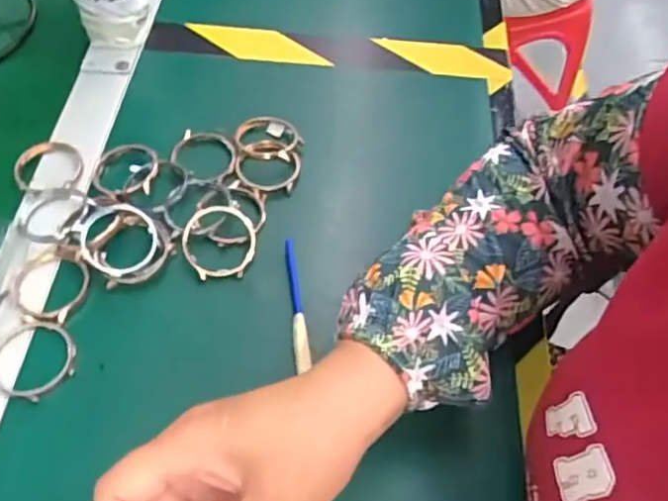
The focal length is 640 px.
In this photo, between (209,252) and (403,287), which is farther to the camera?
(209,252)

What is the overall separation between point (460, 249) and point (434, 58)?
0.846 ft

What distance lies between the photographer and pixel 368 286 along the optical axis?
31.9 cm

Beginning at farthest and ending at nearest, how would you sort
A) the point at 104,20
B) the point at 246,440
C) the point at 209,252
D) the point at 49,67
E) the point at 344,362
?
the point at 49,67 → the point at 104,20 → the point at 209,252 → the point at 344,362 → the point at 246,440

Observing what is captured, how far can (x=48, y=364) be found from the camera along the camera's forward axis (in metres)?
0.364

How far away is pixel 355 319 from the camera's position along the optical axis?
30.5 centimetres

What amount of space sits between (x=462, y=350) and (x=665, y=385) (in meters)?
0.084

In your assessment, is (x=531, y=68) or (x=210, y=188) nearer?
(x=210, y=188)

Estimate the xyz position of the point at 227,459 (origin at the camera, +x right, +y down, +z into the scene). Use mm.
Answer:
(-42, 82, 251)

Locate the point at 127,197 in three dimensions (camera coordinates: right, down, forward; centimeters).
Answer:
(-13.8, -3.5, 41.8)

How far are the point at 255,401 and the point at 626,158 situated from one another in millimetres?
198

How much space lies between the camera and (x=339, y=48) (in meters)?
0.531

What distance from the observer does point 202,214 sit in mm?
409

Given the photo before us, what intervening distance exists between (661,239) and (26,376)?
32.9cm

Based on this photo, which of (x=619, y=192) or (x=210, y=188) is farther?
(x=210, y=188)

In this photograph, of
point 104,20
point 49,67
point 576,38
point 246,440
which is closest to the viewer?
point 246,440

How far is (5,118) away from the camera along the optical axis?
64.0cm

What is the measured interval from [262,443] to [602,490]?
13.2 cm

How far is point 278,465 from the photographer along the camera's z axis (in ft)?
0.823

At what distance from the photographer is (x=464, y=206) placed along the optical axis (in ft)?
1.137

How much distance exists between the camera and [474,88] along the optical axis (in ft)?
1.718

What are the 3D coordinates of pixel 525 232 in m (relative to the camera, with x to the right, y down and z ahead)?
(0.100, -0.010, 0.337)

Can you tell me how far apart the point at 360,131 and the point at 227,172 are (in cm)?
12.4
